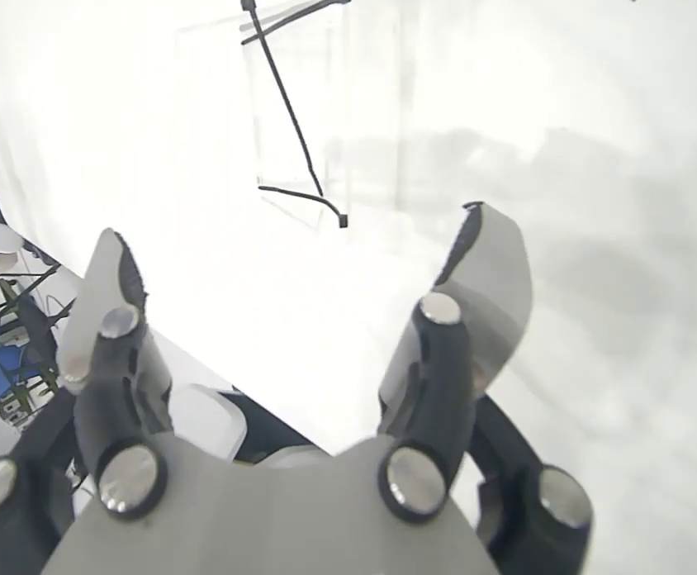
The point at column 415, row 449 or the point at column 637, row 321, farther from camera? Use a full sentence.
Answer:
Depth comparison of the point at column 415, row 449 and the point at column 637, row 321: the farther is the point at column 637, row 321.
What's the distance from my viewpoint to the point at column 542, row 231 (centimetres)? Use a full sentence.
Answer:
Judging by eye, the point at column 542, row 231 is 15.5 centimeters from the camera.
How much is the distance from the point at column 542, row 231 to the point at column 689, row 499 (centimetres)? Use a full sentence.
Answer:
The segment joining the point at column 542, row 231 and the point at column 689, row 499 has a length of 11.6 centimeters.
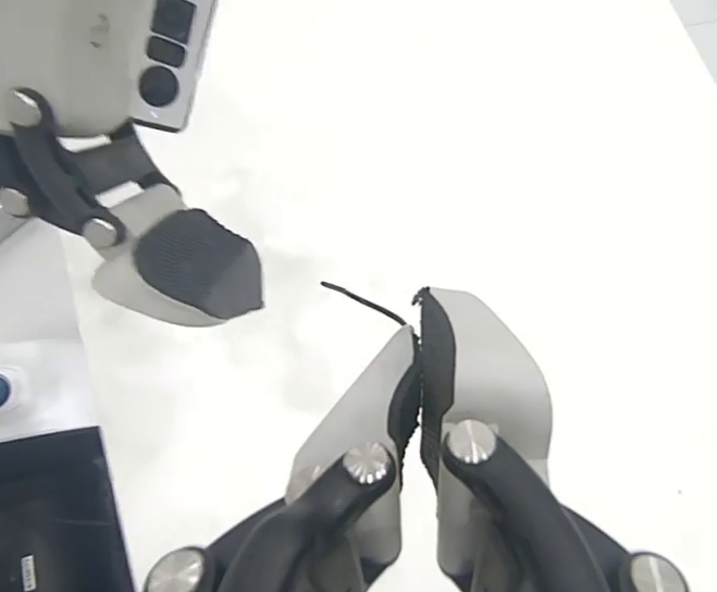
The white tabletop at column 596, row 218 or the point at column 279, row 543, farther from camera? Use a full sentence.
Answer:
Depth comparison of the white tabletop at column 596, row 218 and the point at column 279, row 543: the farther is the white tabletop at column 596, row 218.
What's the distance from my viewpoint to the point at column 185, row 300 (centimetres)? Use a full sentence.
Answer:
Judging by eye, the point at column 185, row 300 is 15.3 centimeters from the camera.
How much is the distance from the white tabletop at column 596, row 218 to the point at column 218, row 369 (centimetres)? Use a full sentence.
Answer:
The segment joining the white tabletop at column 596, row 218 and the point at column 218, row 369 has a length of 31.8 centimeters.
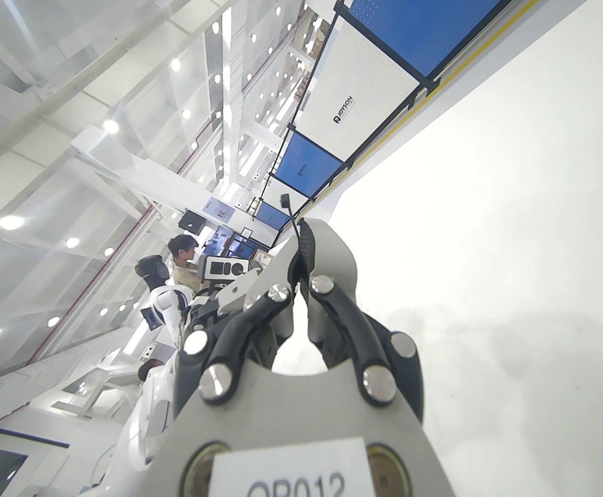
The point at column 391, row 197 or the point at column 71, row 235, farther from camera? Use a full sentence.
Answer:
Depth comparison of the point at column 391, row 197 and the point at column 71, row 235: the farther is the point at column 71, row 235.
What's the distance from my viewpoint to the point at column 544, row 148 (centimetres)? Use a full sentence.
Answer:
Judging by eye, the point at column 544, row 148 is 20.3 centimeters from the camera.
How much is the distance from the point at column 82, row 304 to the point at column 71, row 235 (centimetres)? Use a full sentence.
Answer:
The segment joining the point at column 82, row 304 and the point at column 71, row 235 has a length of 177.6 centimeters.
